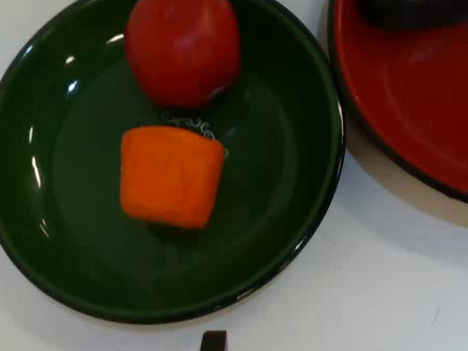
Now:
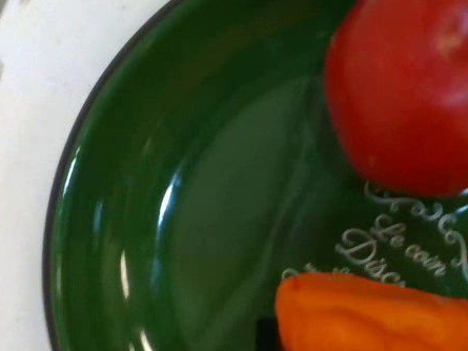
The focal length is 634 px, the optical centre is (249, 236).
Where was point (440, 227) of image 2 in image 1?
[201, 129]
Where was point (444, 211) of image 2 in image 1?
[202, 121]
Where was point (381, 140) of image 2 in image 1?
[148, 69]
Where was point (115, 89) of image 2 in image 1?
[16, 74]
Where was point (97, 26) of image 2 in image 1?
[6, 53]
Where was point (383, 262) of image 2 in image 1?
hidden
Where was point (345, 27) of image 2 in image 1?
[128, 22]
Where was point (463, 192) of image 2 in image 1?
[199, 98]
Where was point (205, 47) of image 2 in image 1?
[66, 51]
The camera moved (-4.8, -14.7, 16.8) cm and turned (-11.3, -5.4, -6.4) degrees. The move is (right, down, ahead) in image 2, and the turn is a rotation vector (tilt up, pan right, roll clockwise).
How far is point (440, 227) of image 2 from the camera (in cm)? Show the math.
In image 1: (201, 129)
Lens distortion: small
Corrected for the turn = (201, 129) rotated by (11.3, 5.4, 6.4) degrees = (280, -7)
Shift in y = -7 - 227 = -234 px
Pixels from centre = -7 - 236 = -243 px
Depth = (focal length * move down - pixels from centre * move ahead) / shift = (634 * (-14.7) - (-243) * 16.8) / (-234) = (-9319.8 - (-4082.4)) / (-234) = -5237.4 / (-234) = 22.4 cm
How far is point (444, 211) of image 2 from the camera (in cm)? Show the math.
In image 1: (202, 121)
Lens distortion: small
Corrected for the turn = (202, 121) rotated by (11.3, 5.4, 6.4) degrees = (282, -16)
Shift in y = -16 - 211 = -227 px
Pixels from centre = -16 - 236 = -252 px
Depth = (focal length * move down - pixels from centre * move ahead) / shift = (634 * (-14.7) - (-252) * 16.8) / (-227) = (-9319.8 - (-4233.6)) / (-227) = -5086.2 / (-227) = 22.4 cm
